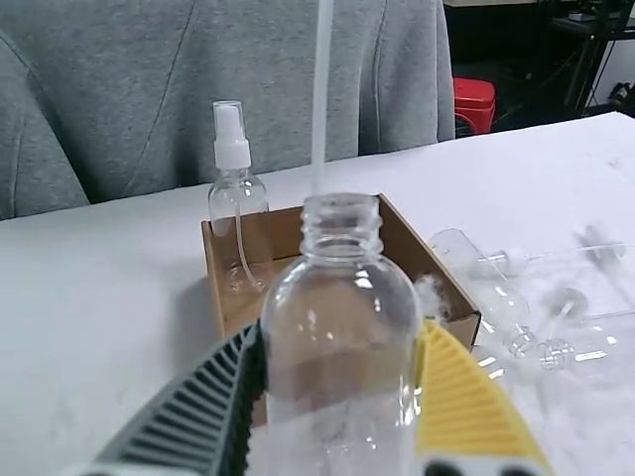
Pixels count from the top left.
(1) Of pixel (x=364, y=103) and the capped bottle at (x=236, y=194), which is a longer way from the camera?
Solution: Pixel (x=364, y=103)
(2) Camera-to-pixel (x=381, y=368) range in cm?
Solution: 10.7 centimetres
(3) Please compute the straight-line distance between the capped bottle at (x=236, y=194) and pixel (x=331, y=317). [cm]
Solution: 24.6 centimetres
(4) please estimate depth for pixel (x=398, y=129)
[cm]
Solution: 59.1 centimetres
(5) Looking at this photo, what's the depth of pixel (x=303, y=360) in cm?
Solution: 10.8 centimetres
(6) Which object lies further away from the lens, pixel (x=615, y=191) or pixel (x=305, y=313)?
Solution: Pixel (x=615, y=191)
